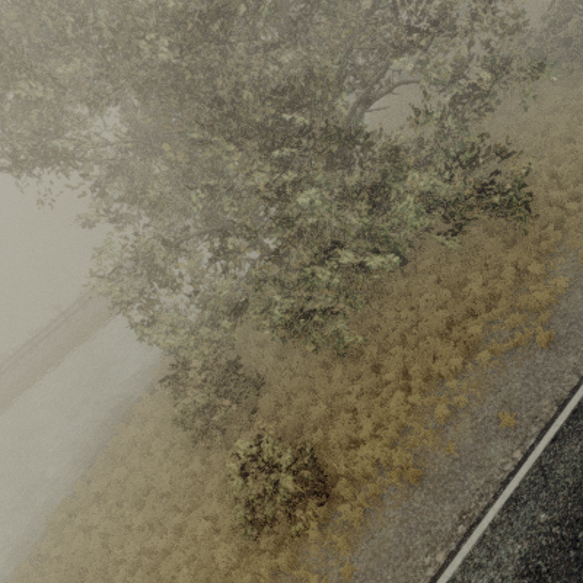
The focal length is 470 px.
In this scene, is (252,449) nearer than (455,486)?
No

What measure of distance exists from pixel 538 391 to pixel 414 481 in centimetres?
390

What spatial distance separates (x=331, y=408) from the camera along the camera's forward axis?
14166 mm

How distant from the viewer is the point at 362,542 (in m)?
10.7

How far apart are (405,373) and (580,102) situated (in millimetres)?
14932

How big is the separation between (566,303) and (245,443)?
9.74 meters

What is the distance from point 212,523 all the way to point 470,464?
7.80 metres

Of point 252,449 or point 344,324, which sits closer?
point 252,449

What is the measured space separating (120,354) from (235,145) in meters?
19.5

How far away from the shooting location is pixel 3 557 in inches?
749

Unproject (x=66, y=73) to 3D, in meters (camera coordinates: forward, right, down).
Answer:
(10.58, -4.45, -4.31)

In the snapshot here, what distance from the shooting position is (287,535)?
12129 millimetres

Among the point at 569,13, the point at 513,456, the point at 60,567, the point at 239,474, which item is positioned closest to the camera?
the point at 513,456

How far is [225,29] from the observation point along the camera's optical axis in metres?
10.4

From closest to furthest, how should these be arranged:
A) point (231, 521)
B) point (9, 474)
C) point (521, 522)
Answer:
point (521, 522)
point (231, 521)
point (9, 474)

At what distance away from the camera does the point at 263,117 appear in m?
11.0

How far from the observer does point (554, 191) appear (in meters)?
15.7

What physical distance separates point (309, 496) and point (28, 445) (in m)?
18.8

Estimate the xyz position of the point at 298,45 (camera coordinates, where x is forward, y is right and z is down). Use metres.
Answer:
(12.51, 0.28, -6.08)

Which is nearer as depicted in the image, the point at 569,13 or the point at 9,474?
the point at 569,13

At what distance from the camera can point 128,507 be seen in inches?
644
